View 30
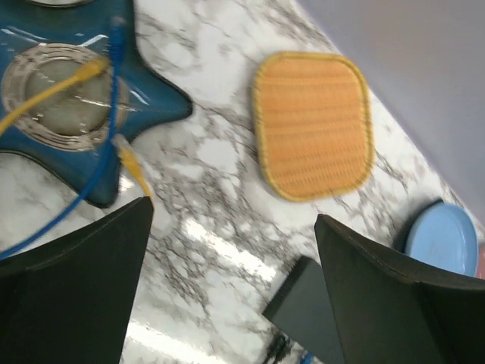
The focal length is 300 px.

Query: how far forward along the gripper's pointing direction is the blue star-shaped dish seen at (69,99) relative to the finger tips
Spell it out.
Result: seventeen centimetres
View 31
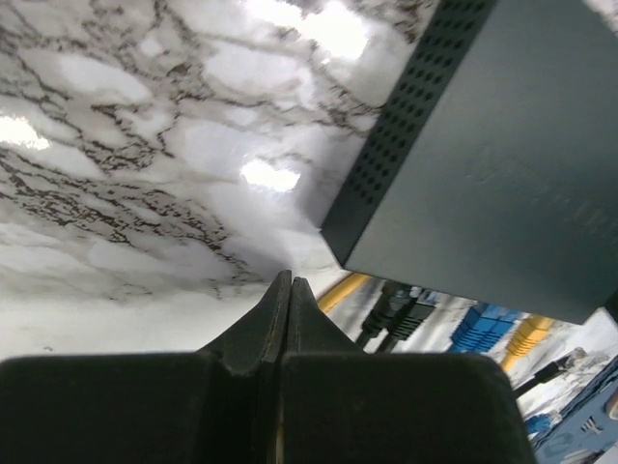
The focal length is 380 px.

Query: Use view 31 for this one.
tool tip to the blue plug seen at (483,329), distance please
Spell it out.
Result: ten centimetres
